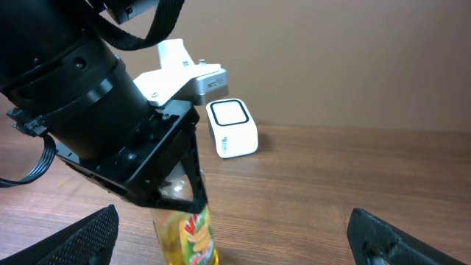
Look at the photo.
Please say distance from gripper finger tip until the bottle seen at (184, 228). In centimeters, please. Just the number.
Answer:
13.6
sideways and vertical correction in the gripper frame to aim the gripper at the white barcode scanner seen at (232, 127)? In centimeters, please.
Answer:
0.3 to the left, 12.2 down
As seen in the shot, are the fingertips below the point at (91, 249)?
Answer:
no
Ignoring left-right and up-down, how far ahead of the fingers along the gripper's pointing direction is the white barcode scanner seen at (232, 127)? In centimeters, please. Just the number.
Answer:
37.2
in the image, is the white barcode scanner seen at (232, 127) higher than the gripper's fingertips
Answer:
yes
